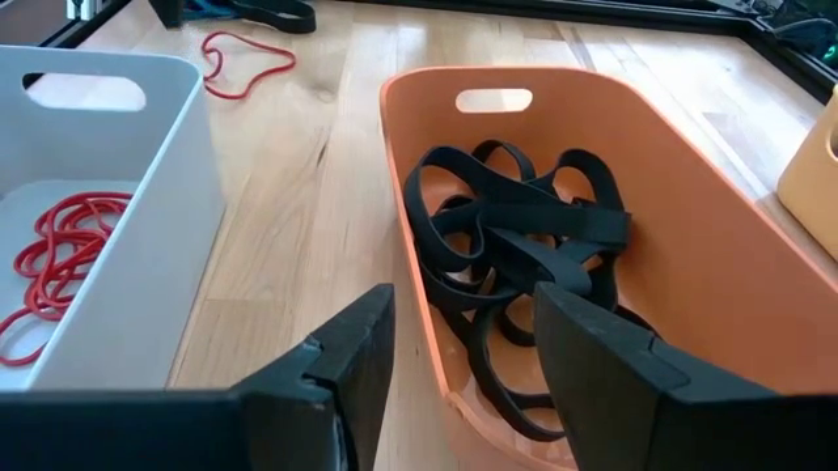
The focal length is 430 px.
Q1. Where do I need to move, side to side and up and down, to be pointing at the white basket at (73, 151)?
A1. left by 207 millimetres and up by 15 millimetres

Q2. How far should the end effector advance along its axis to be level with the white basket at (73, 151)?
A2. 147 millimetres

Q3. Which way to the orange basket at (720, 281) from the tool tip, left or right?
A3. right

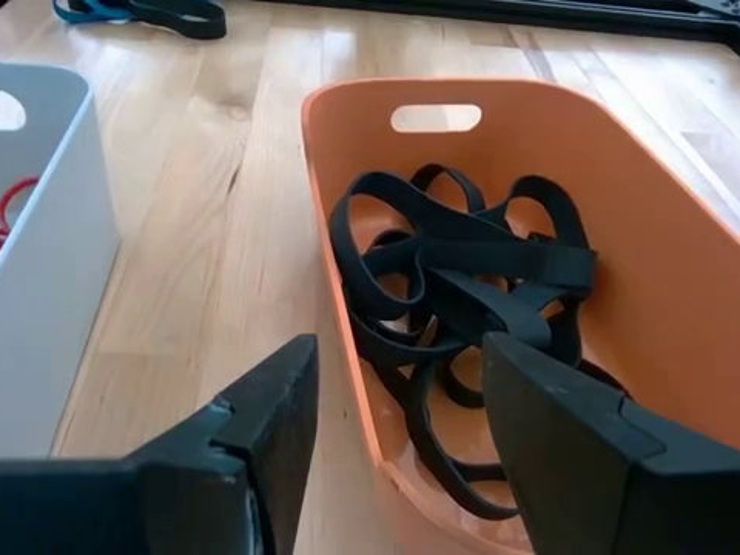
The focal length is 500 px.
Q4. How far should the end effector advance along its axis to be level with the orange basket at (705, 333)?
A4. 76 millimetres

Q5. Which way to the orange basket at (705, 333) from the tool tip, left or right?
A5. right

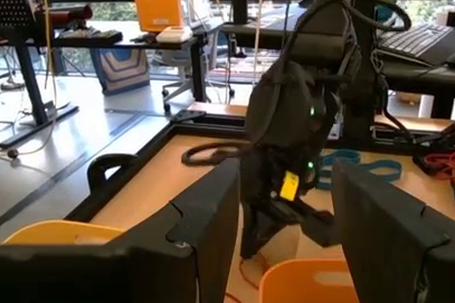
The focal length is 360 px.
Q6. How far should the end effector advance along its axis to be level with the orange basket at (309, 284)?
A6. 163 millimetres

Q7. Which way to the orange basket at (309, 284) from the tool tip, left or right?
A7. right

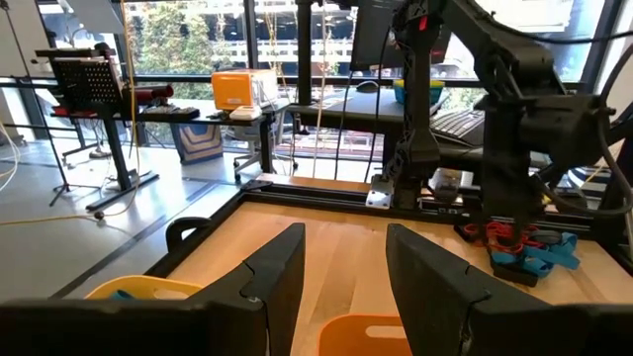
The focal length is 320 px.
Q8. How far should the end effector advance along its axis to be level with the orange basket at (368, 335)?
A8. 153 millimetres

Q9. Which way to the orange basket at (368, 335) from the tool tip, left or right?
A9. right

